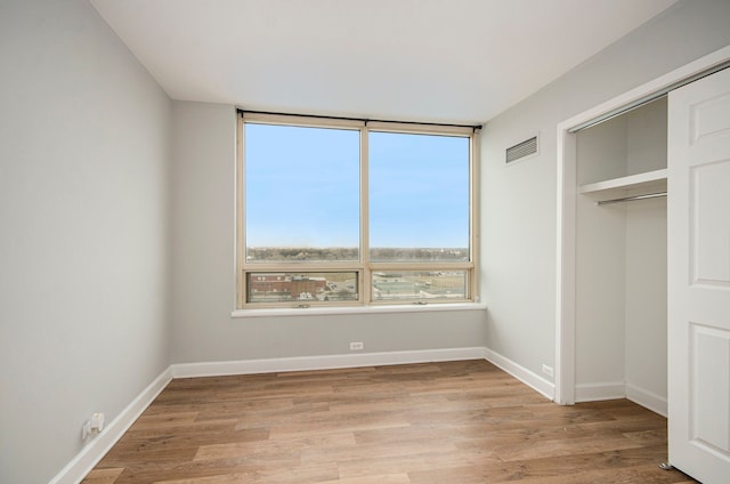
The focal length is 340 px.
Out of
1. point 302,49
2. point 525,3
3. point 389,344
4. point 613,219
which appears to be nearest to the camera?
point 525,3

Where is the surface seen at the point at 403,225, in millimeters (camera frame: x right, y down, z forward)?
(459, -199, 4098)

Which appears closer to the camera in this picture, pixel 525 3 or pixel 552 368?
pixel 525 3

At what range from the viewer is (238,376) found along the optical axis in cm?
346

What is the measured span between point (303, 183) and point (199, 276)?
4.85 ft

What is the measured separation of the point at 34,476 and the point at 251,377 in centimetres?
191

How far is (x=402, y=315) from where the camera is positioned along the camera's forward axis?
3.88 metres

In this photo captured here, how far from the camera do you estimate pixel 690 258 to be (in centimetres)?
196

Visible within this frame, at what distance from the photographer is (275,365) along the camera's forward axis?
3594mm

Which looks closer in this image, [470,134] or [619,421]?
[619,421]

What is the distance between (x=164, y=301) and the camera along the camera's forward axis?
3225mm

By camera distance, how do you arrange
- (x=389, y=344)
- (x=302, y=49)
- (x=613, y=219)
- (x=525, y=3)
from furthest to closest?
(x=389, y=344) > (x=613, y=219) > (x=302, y=49) > (x=525, y=3)

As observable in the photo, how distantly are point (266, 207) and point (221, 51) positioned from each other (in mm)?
1633

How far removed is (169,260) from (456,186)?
3.29 metres

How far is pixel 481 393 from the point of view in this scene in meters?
3.09

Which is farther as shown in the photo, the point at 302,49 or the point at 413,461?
the point at 302,49

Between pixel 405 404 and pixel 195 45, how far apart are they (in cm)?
320

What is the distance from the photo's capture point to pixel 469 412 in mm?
2723

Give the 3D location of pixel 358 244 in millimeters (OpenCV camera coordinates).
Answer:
(-74, 34, 4016)

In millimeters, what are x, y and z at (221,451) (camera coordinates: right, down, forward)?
(-918, 1342, 2188)

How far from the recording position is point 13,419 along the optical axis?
146 cm

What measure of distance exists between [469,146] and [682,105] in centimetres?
236

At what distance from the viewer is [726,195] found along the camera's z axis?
70.6 inches
